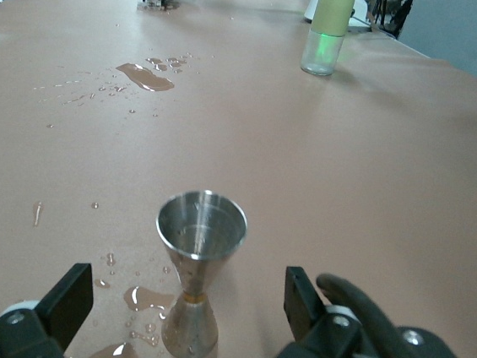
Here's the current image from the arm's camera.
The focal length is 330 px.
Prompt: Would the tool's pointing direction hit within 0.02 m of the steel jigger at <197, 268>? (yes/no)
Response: yes

